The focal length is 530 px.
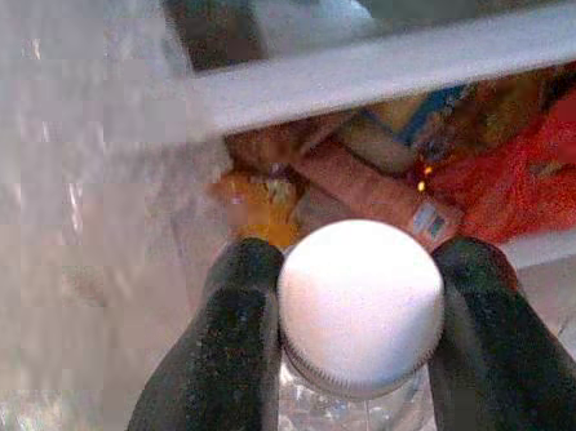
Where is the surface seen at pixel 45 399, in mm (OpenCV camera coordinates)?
(-68, 52, 149)

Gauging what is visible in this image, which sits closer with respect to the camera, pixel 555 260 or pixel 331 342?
pixel 331 342

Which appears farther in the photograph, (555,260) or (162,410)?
(555,260)

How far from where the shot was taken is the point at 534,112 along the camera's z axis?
38.3 cm

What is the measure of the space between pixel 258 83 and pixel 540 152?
24.6cm

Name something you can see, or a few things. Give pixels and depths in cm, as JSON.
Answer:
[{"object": "white cap", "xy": [362, 302], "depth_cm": 8.6}]

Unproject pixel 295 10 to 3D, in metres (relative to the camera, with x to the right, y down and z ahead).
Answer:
(0.005, -0.120, 0.316)

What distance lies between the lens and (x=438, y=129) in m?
0.41

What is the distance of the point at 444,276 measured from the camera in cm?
8.8

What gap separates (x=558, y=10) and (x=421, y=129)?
5.94 inches

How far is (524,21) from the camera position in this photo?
0.846 ft

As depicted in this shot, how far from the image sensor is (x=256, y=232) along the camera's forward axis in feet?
1.30

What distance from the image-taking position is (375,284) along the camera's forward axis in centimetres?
8.7

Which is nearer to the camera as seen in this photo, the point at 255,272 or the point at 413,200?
the point at 255,272

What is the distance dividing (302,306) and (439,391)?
0.03 meters

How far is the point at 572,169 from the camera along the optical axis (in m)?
0.38

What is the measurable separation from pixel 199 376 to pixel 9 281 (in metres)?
0.09

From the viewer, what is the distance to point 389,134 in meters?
0.40
